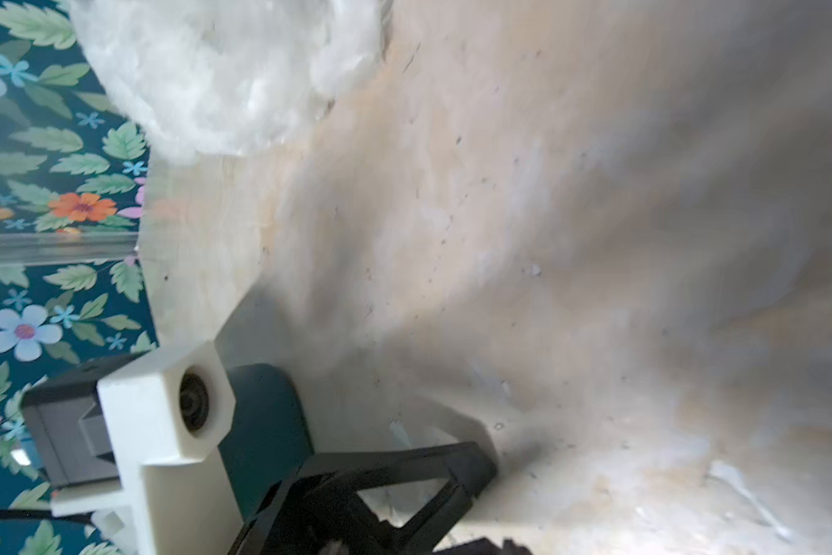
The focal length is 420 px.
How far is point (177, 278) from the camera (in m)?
0.564
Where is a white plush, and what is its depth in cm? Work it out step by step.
Location: (226, 57)
Opposite edges: (92, 67), (375, 67)
Apparent span = 375 − 92 = 283 px
True span ≈ 11.4 cm
Distance = focal length × true span / apparent span = 420 × 11.4 / 283 = 16.9 cm
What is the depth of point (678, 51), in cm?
10.2
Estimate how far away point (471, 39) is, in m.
0.146
